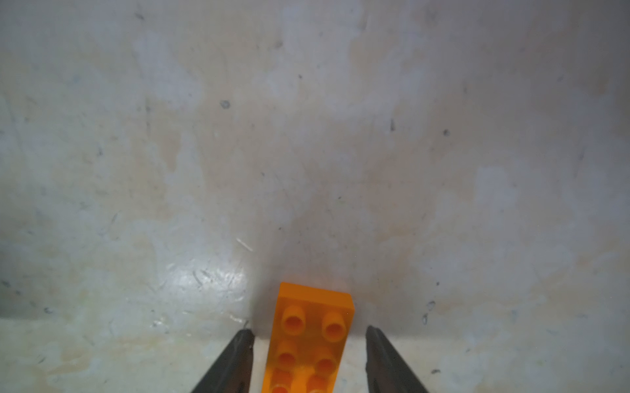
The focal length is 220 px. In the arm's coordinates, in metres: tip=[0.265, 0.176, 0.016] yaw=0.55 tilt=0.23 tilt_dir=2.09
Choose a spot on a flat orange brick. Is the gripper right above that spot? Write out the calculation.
Flat orange brick: pixel (315, 306)
Going straight down, the gripper lands at: (312, 334)
Error right in the picture ≈ 0.001 m
Error up in the picture ≈ 0.016 m
Picture right, in the arm's axes = (cos(yaw), sin(yaw)) = (cos(0.55), sin(0.55)) = (0.853, 0.523)
Picture up, in the arm's axes = (-sin(yaw), cos(yaw)) = (-0.523, 0.853)
Move = error right × picture right + error up × picture up = 0.001 × (0.853, 0.523) + 0.016 × (-0.523, 0.853) = (-0.008, 0.014) m
Target = tip + move = (0.265, 0.176) + (-0.008, 0.014) = (0.257, 0.190) m
Length of the move = √((-0.008)² + 0.014²) = 0.016 m
Lined up (within 0.02 m)? 0.016 < 0.02, so yes
